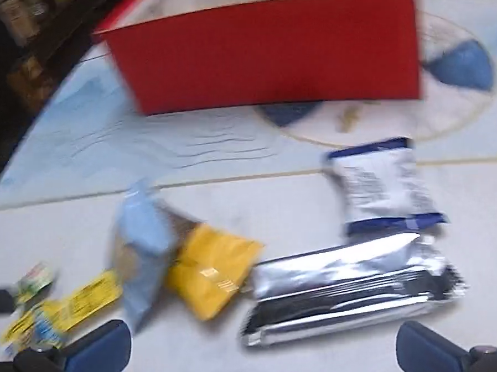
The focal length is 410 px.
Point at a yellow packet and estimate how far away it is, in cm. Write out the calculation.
Pixel: (214, 268)
Edge pixels: (188, 307), (229, 232)
Apparent size = √((229 − 188)² + (307 − 232)²) = 85 px
True size ≈ 5.4 cm
Distance = focal length × true size / apparent size = 410 × 5.4 / 85 = 26.0 cm
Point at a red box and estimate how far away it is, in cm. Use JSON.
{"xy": [274, 55], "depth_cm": 31.2}
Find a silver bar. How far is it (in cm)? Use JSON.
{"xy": [352, 287], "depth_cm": 21.8}
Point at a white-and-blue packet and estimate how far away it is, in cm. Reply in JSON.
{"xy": [385, 186], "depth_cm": 25.2}
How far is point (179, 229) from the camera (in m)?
0.269
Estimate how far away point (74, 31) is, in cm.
252.6
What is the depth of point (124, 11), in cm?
35.6
